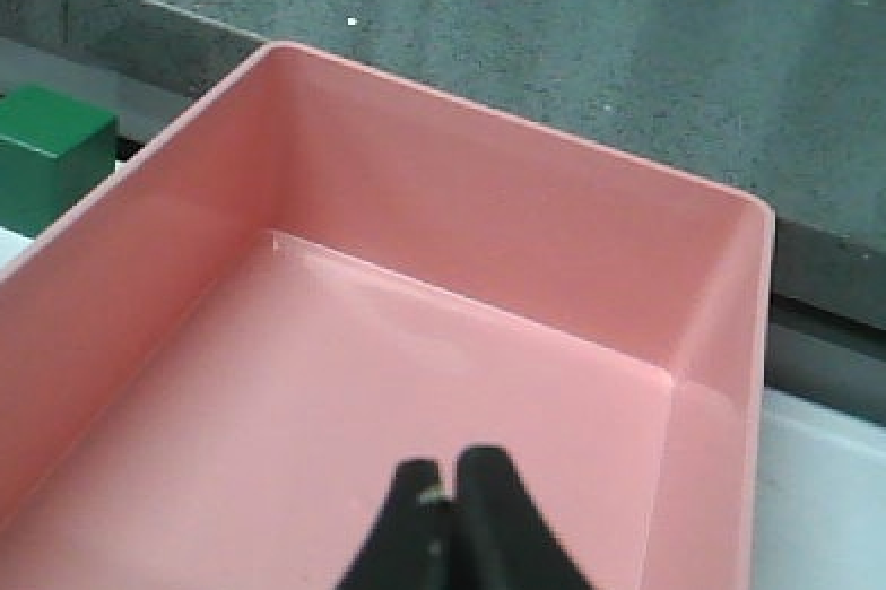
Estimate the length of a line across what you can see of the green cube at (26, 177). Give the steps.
Physical size ≈ 6.5 cm
Edge pixels: (9, 226), (56, 94)
Apparent size = √((56 − 9)² + (226 − 94)²) = 140 px
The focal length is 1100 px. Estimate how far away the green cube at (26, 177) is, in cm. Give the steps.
Distance from the camera = focal length × physical size ÷ apparent size = 1100 × 6.5 ÷ 140 = 51.1 cm
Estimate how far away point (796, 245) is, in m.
0.49
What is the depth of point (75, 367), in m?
0.39
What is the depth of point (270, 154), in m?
0.51
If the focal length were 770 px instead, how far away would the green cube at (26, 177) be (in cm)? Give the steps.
Distance from the camera = focal length × physical size ÷ apparent size = 770 × 6.5 ÷ 140 = 35.8 cm
